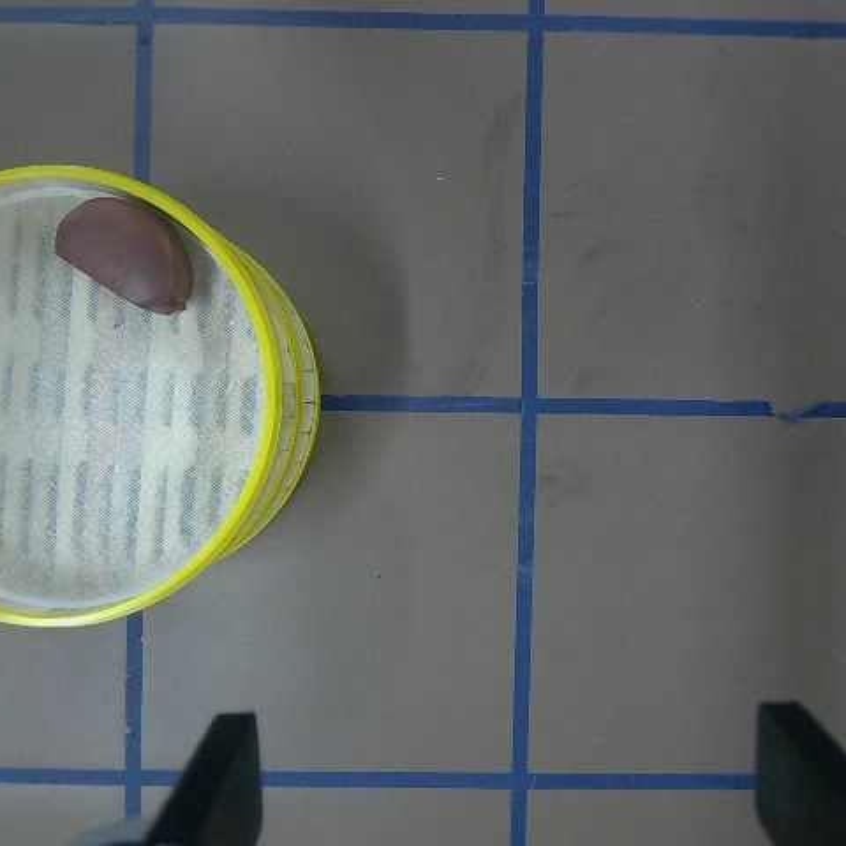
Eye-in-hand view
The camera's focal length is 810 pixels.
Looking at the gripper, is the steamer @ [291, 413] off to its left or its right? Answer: Looks like left.
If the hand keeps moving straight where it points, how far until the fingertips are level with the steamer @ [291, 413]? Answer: About 271mm.
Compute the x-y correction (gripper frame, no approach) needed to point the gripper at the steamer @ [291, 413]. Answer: Shift 91mm left and 39mm up.
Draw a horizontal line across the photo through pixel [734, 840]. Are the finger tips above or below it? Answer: In the photo, the finger tips are above pixel [734, 840].
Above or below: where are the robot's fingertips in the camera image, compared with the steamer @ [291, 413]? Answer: The robot's fingertips appear below the steamer @ [291, 413] in the camera image.
